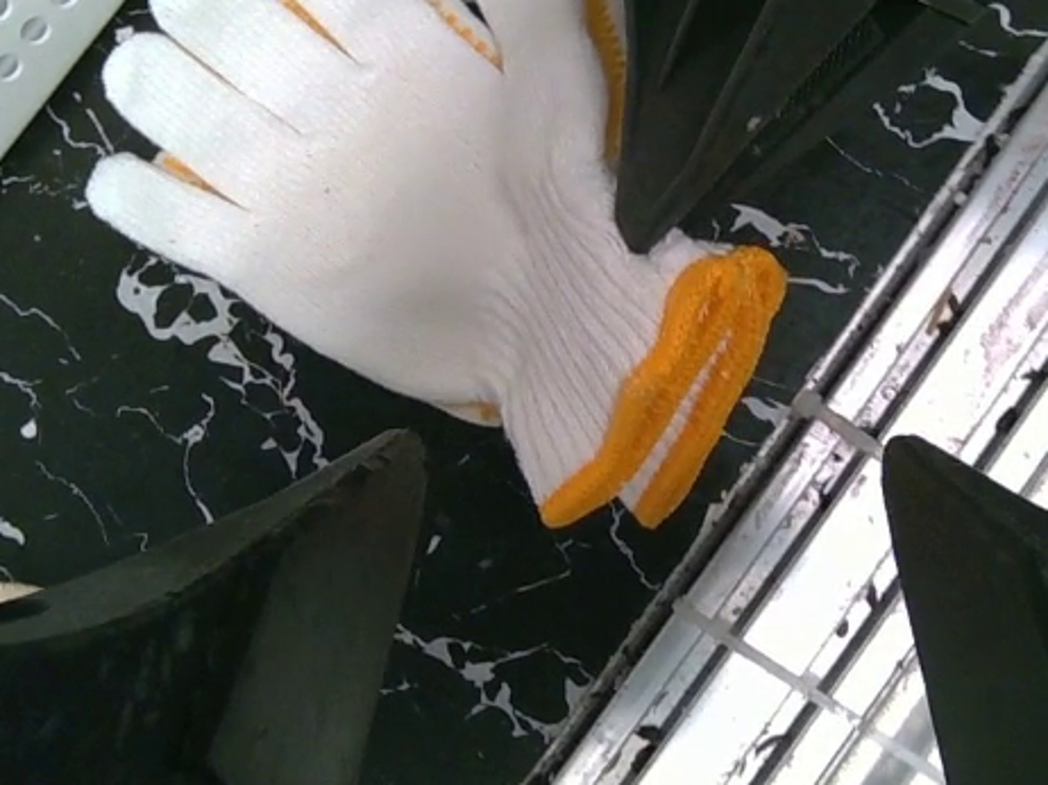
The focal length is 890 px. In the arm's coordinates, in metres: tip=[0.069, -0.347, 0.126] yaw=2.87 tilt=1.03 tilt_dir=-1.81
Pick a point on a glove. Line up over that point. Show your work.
Glove: at (606, 370)
Where the gripper would land: (670, 464)
Offset right in the image ≈ -0.014 m
Offset up in the image ≈ 0.021 m
Image right, in the arm's axes = (cos(yaw), sin(yaw)) = (cos(2.87), sin(2.87)) = (-0.963, 0.268)
Image up, in the arm's axes = (-sin(yaw), cos(yaw)) = (-0.268, -0.963)
Move = offset right × image right + offset up × image up = -0.014 × (-0.963, 0.268) + 0.021 × (-0.268, -0.963) = (0.008, -0.024) m
Target = tip + move = (0.069, -0.347) + (0.008, -0.024) = (0.077, -0.371) m
Distance to move = √(0.008² + (-0.024)²) = 0.025 m
Lined up to begin with (within 0.02 m)? 0.025 ≥ 0.02, so no
